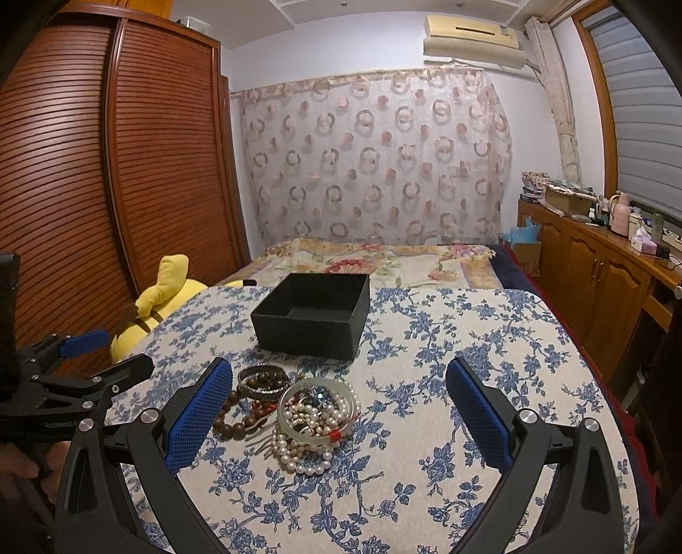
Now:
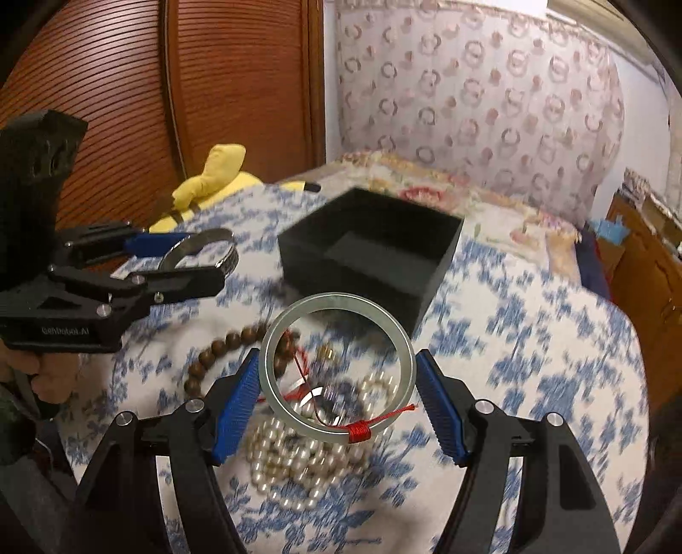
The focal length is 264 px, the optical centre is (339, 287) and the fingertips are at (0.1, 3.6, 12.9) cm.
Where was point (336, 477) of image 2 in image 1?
[336, 443]
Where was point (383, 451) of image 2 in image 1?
[360, 420]
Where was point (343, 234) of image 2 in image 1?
[290, 308]
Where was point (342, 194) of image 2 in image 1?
[282, 280]
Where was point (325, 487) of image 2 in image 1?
[331, 450]
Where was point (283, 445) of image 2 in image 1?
[294, 434]
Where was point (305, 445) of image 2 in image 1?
[309, 429]
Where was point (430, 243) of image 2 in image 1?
[351, 298]
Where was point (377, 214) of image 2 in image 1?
[309, 290]
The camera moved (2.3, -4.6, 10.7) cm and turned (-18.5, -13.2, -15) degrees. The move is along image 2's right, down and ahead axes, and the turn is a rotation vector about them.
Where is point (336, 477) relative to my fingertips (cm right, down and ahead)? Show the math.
Same point in image 1: (336, 443)
Lens distortion: too large to triangulate
Estimated depth: about 12.5 cm
Right of the camera: about -0.2 cm
Down from the camera: about 11.2 cm
From the fingertips = (right, down, depth) - fingertips = (-0.2, 11.2, 12.5) - (0.1, 3.6, 12.9) = (-0.3, 7.6, -0.4) cm
Would the fingertips close on that exact spot? no
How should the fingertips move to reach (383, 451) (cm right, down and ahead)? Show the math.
Same point in image 1: (360, 420)
Lens distortion: too large to triangulate
Estimated depth: about 14.0 cm
Right of the camera: about 2.8 cm
Down from the camera: about 10.2 cm
From the fingertips = (right, down, depth) - fingertips = (2.8, 10.2, 14.0) - (0.1, 3.6, 12.9) = (2.7, 6.6, 1.1) cm
Would the fingertips close on that exact spot? no
